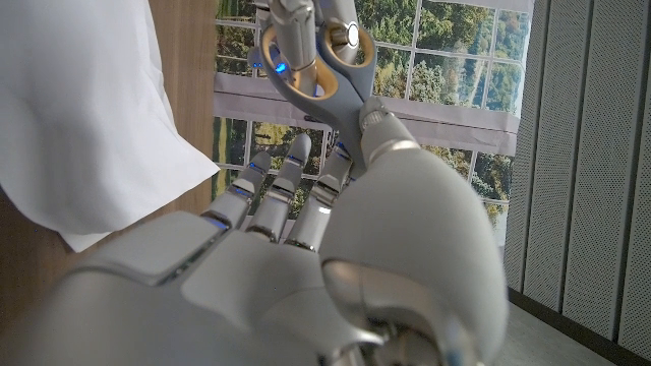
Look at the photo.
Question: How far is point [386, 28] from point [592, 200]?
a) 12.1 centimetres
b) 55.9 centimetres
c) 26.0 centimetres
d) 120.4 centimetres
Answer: d

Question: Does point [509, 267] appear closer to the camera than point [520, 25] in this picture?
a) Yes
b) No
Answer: b

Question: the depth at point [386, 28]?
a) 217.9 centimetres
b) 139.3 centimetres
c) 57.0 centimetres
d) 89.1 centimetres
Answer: c

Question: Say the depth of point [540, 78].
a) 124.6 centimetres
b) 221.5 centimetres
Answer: a

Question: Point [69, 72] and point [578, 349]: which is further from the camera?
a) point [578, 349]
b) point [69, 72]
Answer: a

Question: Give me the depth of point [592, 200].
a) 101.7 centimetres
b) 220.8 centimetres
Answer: a

